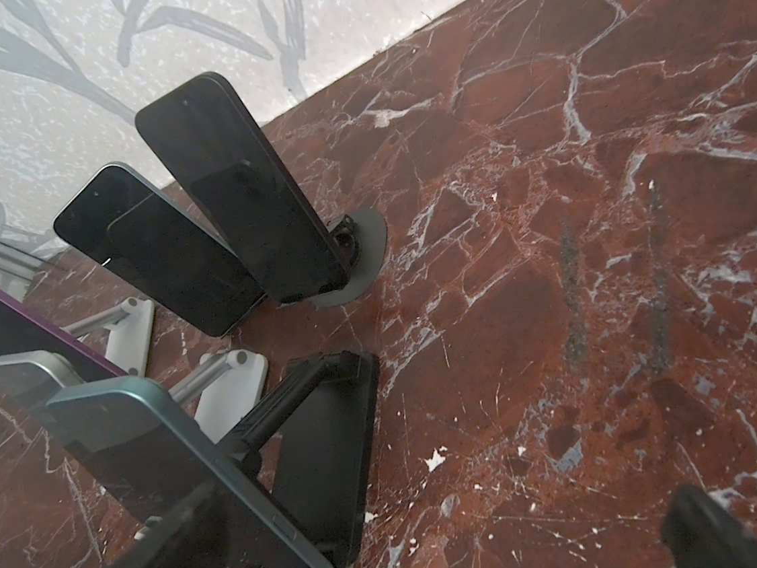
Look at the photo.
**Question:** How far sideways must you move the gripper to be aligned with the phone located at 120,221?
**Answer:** Left 23.6 centimetres.

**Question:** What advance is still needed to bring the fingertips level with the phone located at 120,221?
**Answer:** 25.1 centimetres.

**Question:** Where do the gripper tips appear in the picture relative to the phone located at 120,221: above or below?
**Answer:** Below.

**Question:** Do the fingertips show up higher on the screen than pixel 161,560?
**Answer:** Yes.

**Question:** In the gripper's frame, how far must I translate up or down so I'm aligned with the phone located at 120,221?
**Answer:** Down 5.0 centimetres.

